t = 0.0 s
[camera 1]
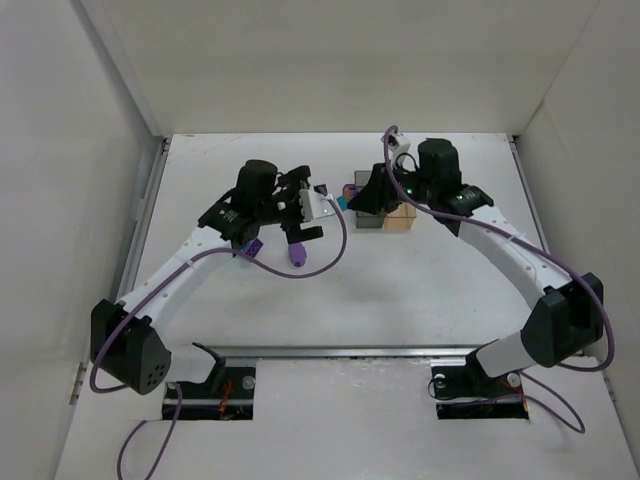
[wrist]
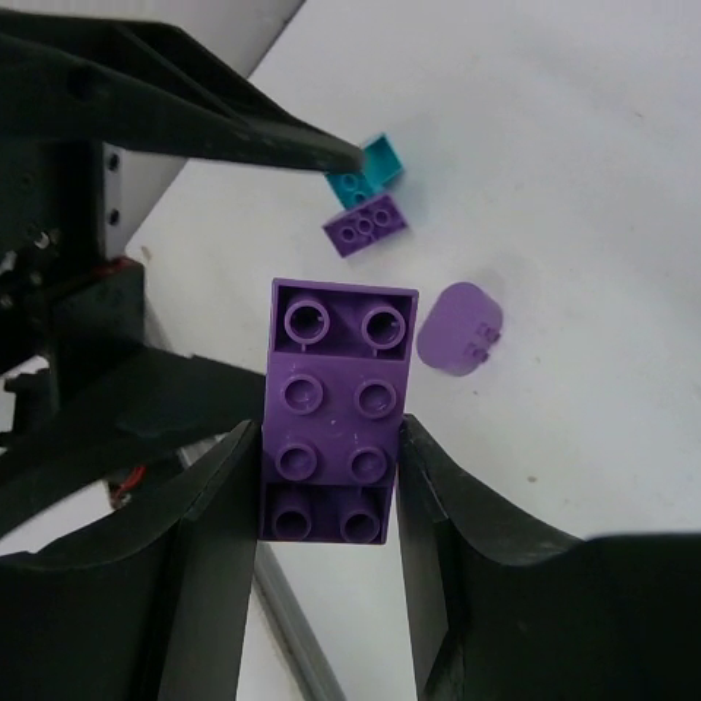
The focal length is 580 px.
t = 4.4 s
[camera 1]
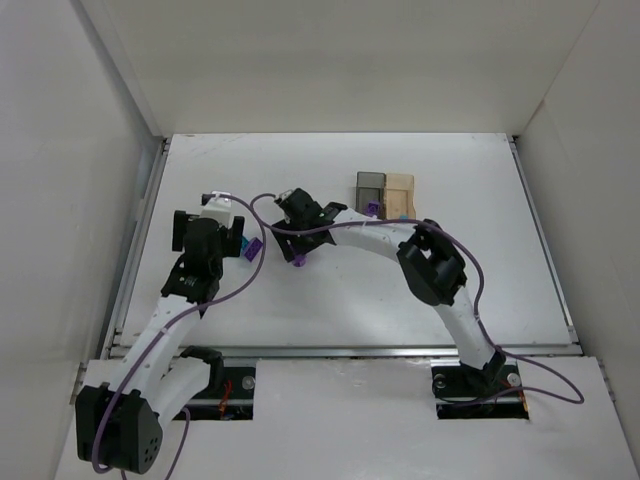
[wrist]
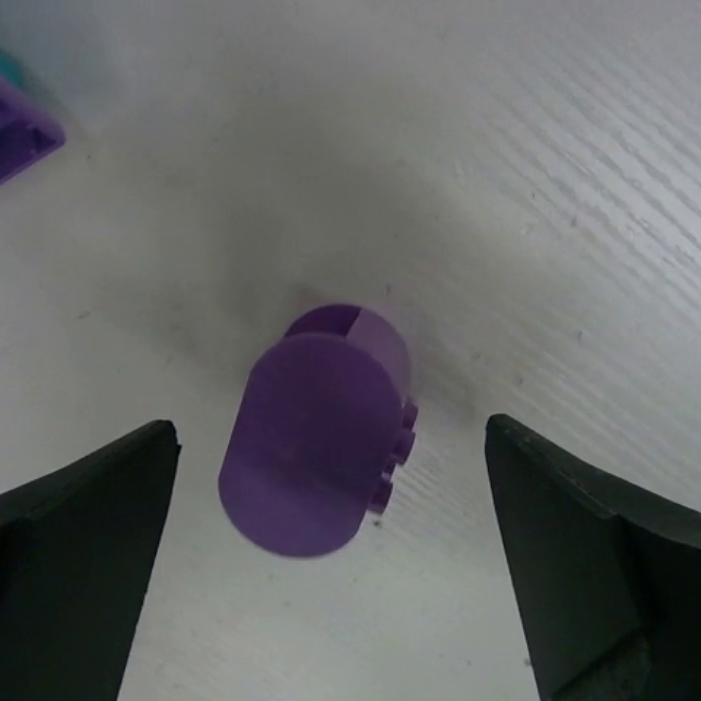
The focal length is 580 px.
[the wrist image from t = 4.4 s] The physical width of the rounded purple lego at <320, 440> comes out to four centimetres.
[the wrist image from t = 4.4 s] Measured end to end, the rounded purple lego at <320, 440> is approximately seven centimetres.
